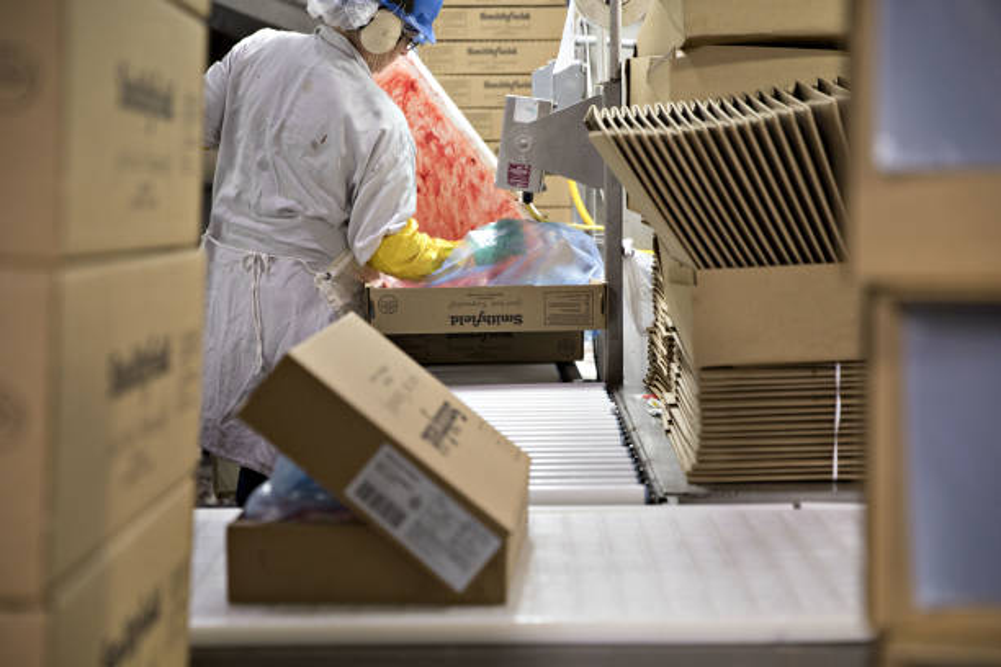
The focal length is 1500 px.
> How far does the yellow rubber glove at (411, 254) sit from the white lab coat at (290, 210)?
The distance is about 0.33 m.
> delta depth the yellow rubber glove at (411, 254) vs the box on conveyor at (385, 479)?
About 1.48 m further away.
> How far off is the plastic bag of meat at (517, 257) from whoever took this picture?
Roughly 3.95 m from the viewpoint.
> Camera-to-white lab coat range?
3.77 m or so.
